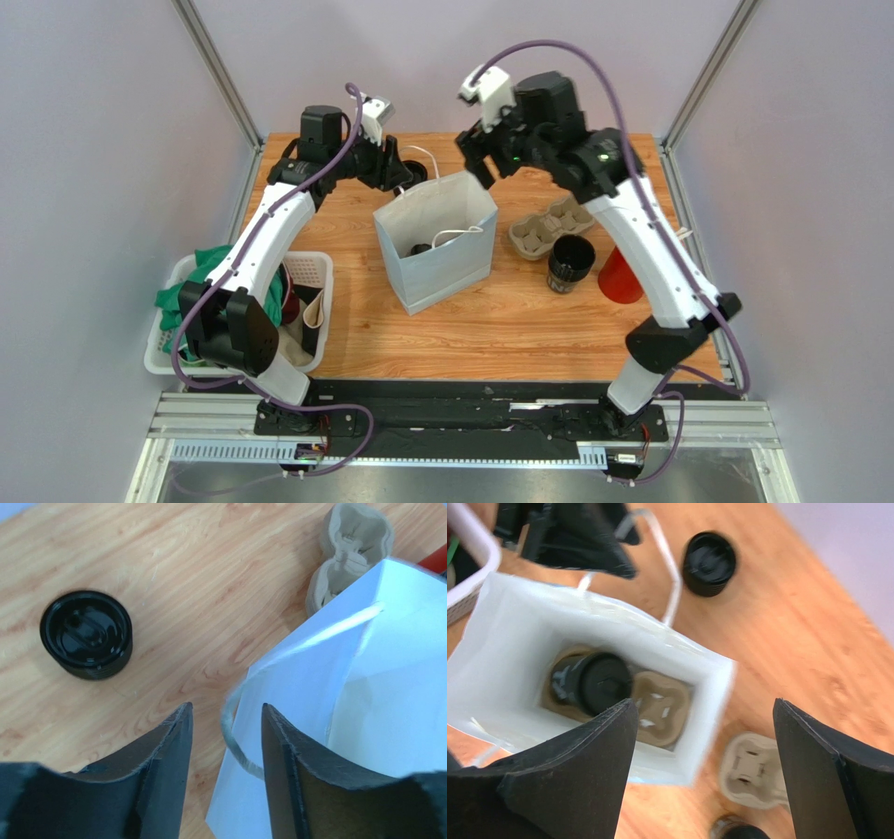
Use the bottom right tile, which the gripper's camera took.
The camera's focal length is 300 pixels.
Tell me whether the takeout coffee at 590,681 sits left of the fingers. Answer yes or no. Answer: yes
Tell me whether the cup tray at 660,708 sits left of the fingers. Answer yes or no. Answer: yes
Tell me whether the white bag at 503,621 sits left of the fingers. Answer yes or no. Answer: yes
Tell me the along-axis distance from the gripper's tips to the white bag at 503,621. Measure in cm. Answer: approximately 12.7 cm
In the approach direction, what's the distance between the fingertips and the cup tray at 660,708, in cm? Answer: approximately 19.0 cm
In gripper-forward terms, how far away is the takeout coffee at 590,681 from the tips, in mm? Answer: approximately 145 mm
